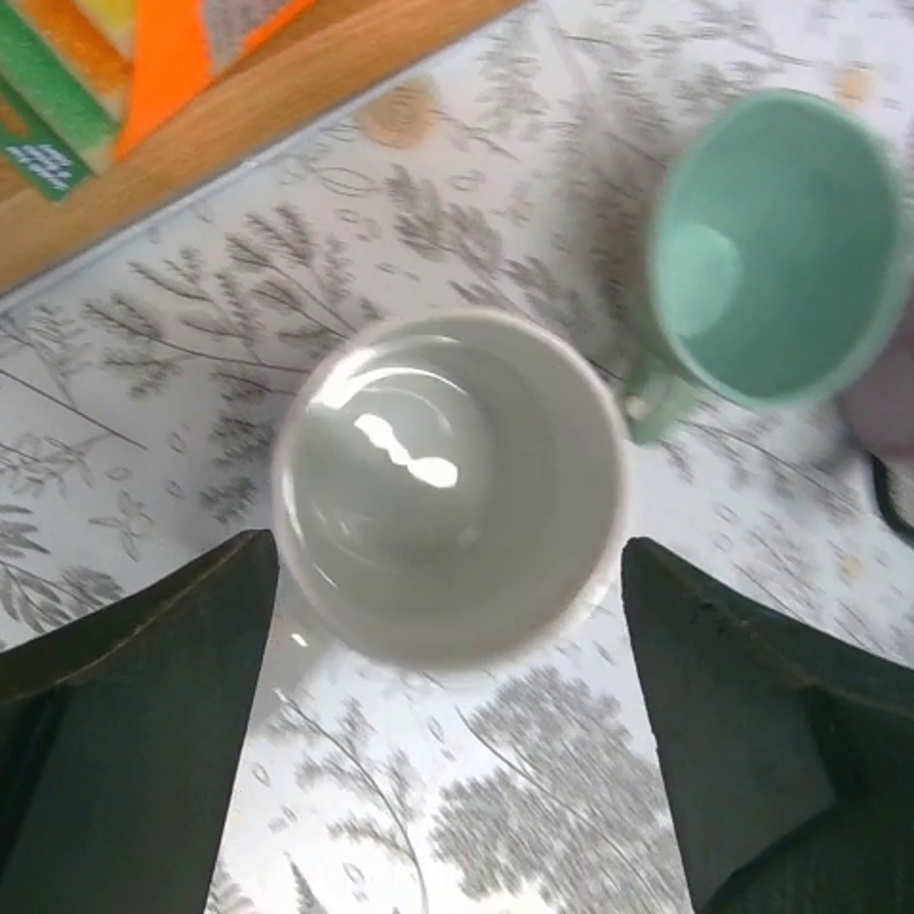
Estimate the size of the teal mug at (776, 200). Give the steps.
Real size: about 9.4 cm
Endpoints: (763, 406), (784, 89)
Size in the image = sqrt((784 - 763)^2 + (406 - 89)^2) = 318 px
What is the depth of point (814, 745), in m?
0.072
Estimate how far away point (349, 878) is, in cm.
26.7
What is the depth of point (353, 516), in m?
0.254
